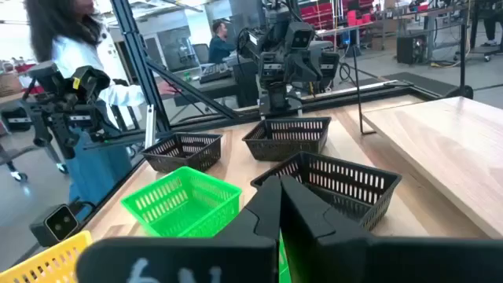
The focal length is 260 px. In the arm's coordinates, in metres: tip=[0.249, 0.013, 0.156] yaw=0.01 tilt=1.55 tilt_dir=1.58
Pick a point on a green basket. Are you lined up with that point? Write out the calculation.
Green basket: pixel (184, 207)
Going straight down, the gripper lands: below the image
Offset right in the image ~ -0.169 m
Offset up in the image ~ 0.271 m
Image right, in the arm's axes = (cos(yaw), sin(yaw)) = (cos(0.01), sin(0.01)) = (1.000, 0.010)
Image up, in the arm's axes = (-sin(yaw), cos(yaw)) = (-0.010, 1.000)
Move = offset right * image right + offset up * image up = -0.169 * (1.000, 0.010) + 0.271 * (-0.010, 1.000) = (-0.172, 0.269) m
Goal = tip + move = (0.249, 0.013) + (-0.172, 0.269) = (0.077, 0.282) m
Length of the move = sqrt((-0.172)**2 + 0.269**2) = 0.319 m
Lined up (within 0.02 m)? 0.319 >= 0.02, so no
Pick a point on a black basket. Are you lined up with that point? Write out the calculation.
Black basket: pixel (351, 185)
Going straight down, the gripper lands: below the image
Offset right in the image ~ 0.094 m
Offset up in the image ~ 0.208 m
Image right, in the arm's axes = (cos(yaw), sin(yaw)) = (cos(0.01), sin(0.01)) = (1.000, 0.010)
Image up, in the arm's axes = (-sin(yaw), cos(yaw)) = (-0.010, 1.000)
Move = offset right * image right + offset up * image up = 0.094 * (1.000, 0.010) + 0.208 * (-0.010, 1.000) = (0.092, 0.209) m
Goal = tip + move = (0.249, 0.013) + (0.092, 0.209) = (0.341, 0.222) m
Length of the move = sqrt(0.092**2 + 0.209**2) = 0.228 m
Lined up (within 0.02 m)? 0.228 >= 0.02, so no
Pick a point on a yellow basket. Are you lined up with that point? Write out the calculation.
Yellow basket: pixel (49, 267)
Going straight down, the gripper lands: below the image
Offset right in the image ~ -0.268 m
Offset up in the image ~ 0.116 m
Image right, in the arm's axes = (cos(yaw), sin(yaw)) = (cos(0.01), sin(0.01)) = (1.000, 0.010)
Image up, in the arm's axes = (-sin(yaw), cos(yaw)) = (-0.010, 1.000)
Move = offset right * image right + offset up * image up = -0.268 * (1.000, 0.010) + 0.116 * (-0.010, 1.000) = (-0.269, 0.113) m
Goal = tip + move = (0.249, 0.013) + (-0.269, 0.113) = (-0.020, 0.126) m
Length of the move = sqrt((-0.269)**2 + 0.113**2) = 0.292 m
Lined up (within 0.02 m)? 0.292 >= 0.02, so no
